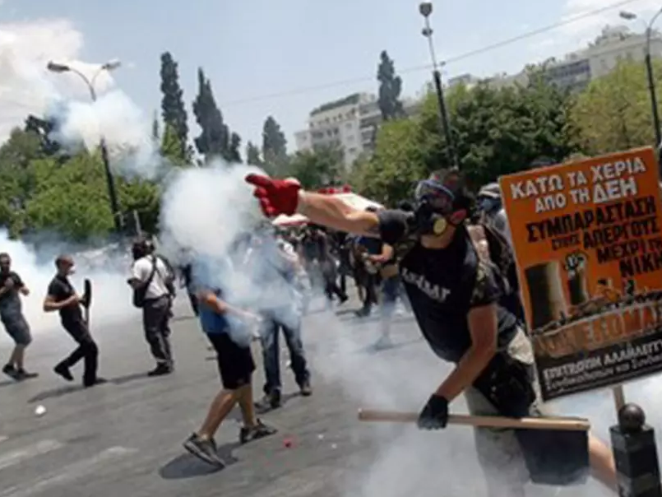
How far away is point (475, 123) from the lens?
142ft

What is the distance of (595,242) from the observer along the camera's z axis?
347 centimetres

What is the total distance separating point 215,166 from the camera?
30.6ft

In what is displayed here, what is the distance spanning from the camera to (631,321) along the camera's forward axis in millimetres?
3485

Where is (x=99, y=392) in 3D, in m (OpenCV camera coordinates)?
(-2.61, 1.63, 9.77)

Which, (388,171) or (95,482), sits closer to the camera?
(95,482)

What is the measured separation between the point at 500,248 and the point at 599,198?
2.59 ft

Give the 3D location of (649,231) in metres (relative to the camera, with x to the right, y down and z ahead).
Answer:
(1.27, -0.07, 3.55)

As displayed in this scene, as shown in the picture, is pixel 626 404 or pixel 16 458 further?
pixel 16 458

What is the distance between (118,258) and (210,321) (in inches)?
816

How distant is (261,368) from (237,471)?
12.9 ft

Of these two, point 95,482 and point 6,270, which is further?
point 6,270

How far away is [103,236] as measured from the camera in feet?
92.1

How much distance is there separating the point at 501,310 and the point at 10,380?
30.9ft

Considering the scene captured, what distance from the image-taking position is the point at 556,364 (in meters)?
3.46

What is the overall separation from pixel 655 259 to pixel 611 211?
275mm

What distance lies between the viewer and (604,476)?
3.70 m

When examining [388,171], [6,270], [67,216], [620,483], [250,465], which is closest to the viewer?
[620,483]

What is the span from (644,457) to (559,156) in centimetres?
4086

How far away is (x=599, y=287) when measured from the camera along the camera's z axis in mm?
3453

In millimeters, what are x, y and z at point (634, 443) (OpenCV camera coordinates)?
(1119, 721, 3257)

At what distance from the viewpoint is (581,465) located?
11.8ft

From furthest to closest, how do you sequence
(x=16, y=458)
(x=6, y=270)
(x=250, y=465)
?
(x=6, y=270)
(x=16, y=458)
(x=250, y=465)
